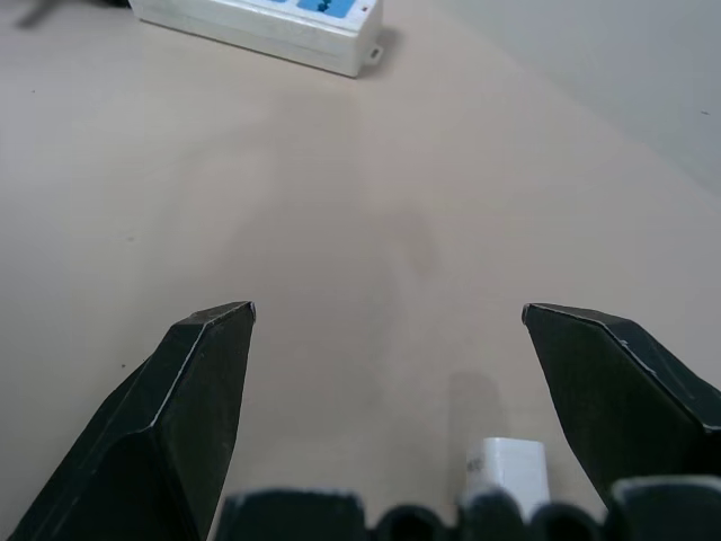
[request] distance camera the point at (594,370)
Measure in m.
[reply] 0.076 m
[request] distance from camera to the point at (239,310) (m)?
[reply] 0.093 m
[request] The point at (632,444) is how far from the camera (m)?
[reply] 0.067 m
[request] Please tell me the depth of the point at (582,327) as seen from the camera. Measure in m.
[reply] 0.079 m
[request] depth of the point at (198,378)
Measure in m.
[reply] 0.068 m
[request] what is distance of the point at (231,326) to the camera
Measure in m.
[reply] 0.087 m
